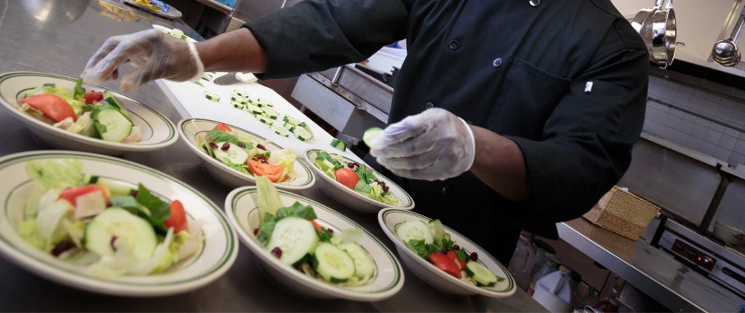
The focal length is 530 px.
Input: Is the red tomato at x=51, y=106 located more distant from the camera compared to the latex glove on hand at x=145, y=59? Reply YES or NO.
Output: NO.
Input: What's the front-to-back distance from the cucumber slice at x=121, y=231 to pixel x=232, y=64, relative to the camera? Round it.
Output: 46 centimetres.
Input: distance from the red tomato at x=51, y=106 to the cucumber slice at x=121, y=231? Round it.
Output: 27 centimetres.
